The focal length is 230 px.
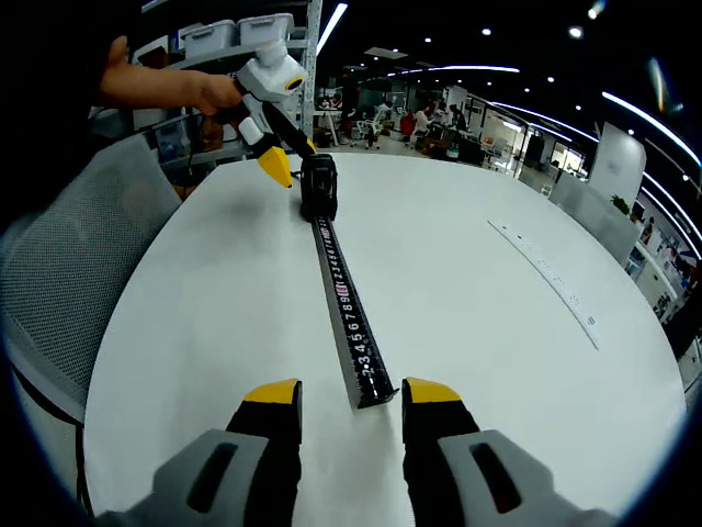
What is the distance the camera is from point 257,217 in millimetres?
314

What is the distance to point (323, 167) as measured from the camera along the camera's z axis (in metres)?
0.28

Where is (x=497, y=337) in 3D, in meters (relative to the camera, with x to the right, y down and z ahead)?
(0.138, 0.064, 0.188)

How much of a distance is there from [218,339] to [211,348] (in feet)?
0.04

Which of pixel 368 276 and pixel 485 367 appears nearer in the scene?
pixel 485 367

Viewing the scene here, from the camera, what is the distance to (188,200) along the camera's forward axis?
36.5cm

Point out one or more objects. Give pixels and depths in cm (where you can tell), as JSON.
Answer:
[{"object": "mesh chair", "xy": [66, 253]}, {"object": "case", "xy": [320, 184], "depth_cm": 28.4}]

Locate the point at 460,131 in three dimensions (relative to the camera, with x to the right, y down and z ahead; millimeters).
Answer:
(2304, -3088, 4050)

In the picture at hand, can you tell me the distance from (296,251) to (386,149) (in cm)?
437.6

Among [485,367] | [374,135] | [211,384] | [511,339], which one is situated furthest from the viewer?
[374,135]

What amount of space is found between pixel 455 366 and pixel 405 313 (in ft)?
0.22

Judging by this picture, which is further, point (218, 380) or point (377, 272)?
point (377, 272)

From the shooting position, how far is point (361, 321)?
0.584 ft

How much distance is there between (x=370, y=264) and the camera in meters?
0.26

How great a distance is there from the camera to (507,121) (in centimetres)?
399.7

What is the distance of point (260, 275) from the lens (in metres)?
0.23

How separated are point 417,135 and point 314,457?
5368mm

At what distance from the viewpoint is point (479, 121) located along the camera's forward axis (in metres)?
4.34
